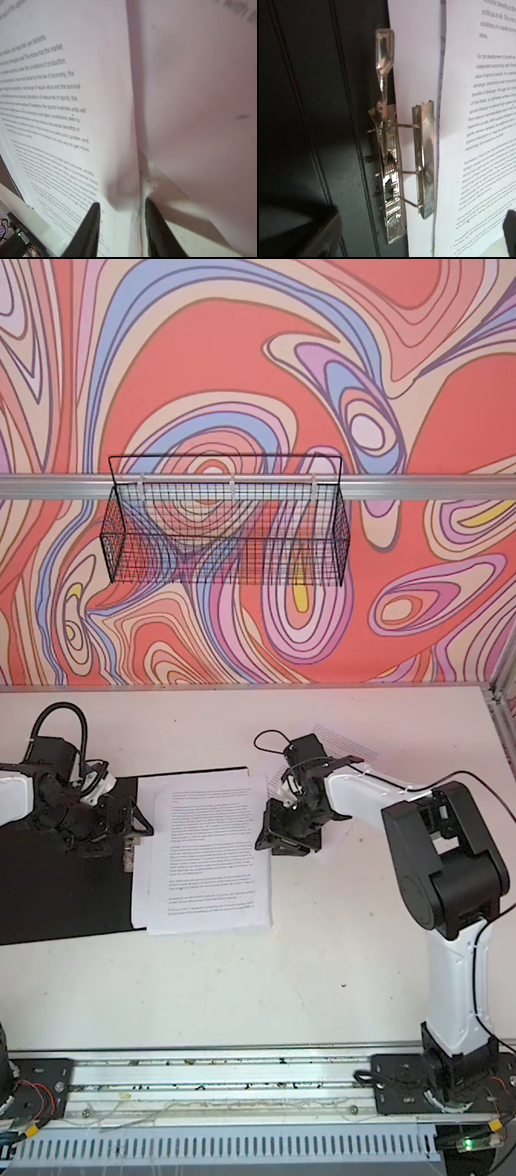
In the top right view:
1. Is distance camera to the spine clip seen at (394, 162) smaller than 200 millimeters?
Yep.
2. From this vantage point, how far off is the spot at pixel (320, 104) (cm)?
About 8.1 centimeters.
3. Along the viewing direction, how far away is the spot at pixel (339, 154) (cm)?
About 9.2 centimeters.
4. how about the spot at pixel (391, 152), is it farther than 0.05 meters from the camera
Yep.
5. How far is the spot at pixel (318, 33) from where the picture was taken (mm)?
About 73 millimeters.
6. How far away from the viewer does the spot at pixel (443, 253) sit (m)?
About 0.169 meters.
